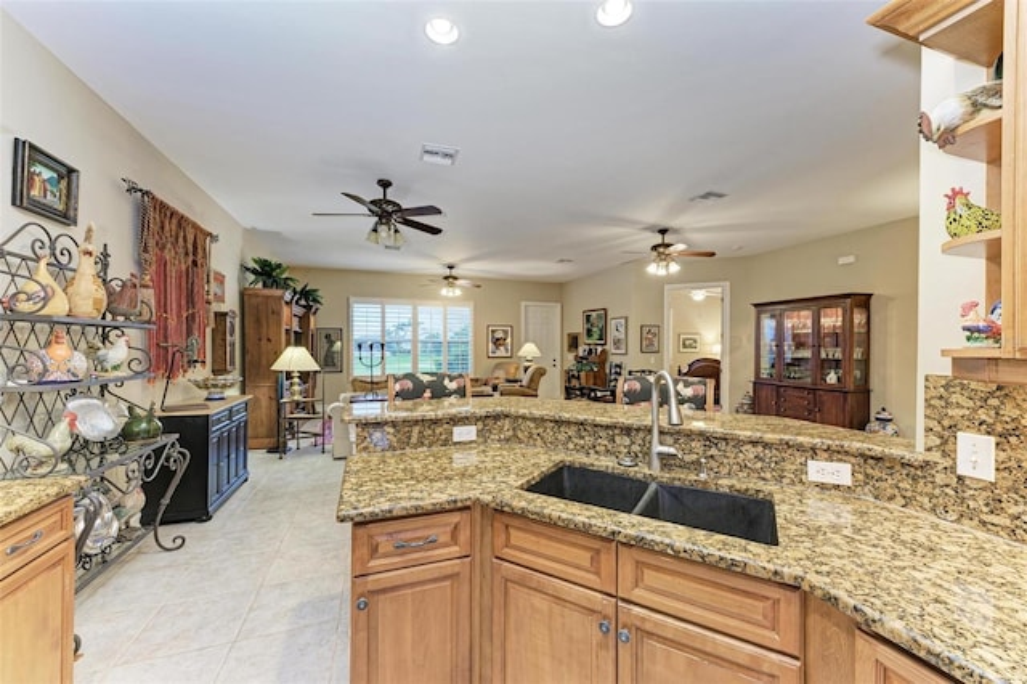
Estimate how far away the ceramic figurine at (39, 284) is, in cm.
183.1
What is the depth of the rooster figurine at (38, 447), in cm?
177.4
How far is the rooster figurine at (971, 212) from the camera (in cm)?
108.4
